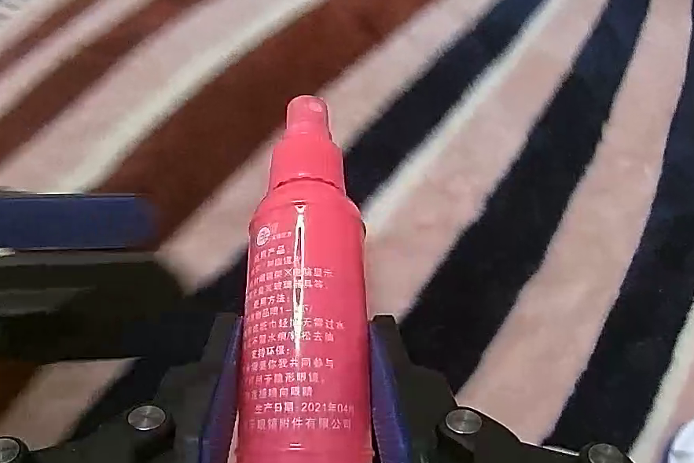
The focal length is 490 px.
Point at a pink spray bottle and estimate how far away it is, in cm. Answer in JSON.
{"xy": [304, 417], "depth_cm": 9.3}
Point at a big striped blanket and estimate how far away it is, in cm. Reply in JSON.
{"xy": [636, 189], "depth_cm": 17.8}
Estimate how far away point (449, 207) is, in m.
0.20
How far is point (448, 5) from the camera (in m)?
0.29
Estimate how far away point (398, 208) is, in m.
0.20
